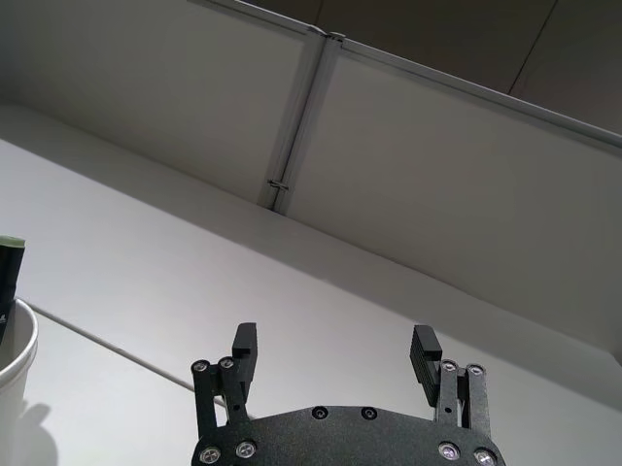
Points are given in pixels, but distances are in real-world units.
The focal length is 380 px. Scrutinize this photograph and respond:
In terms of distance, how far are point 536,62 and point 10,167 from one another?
232.2 cm

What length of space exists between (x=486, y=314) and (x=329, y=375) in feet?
1.436

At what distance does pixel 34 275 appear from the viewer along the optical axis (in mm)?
440

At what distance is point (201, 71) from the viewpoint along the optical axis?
787mm

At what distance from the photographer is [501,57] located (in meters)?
2.056

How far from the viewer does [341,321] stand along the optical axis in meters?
0.564

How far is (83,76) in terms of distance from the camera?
0.854 meters

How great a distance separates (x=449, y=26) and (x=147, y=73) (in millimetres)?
1847

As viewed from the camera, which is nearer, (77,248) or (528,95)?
(77,248)

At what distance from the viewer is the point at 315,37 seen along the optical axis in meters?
0.723

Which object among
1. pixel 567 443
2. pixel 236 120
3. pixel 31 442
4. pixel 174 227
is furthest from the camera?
pixel 236 120

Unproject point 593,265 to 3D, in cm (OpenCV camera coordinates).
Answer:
(55.3, 6.2, 74.6)

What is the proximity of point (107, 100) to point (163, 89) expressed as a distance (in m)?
0.152

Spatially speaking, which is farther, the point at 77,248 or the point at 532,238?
the point at 532,238

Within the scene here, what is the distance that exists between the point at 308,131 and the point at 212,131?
21.5cm

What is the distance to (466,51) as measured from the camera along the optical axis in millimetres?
2086

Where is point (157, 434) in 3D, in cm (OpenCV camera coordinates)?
(-13.2, 17.0, 32.2)

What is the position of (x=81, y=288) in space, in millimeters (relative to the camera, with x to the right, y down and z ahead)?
(-273, 64, 446)

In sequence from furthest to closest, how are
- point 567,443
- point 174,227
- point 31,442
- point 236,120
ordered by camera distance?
point 236,120 > point 174,227 > point 567,443 > point 31,442

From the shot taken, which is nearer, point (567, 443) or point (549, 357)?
point (567, 443)

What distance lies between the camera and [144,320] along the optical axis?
434mm

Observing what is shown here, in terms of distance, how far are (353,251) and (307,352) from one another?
14.19 inches

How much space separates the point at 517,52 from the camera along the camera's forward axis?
80.03 inches
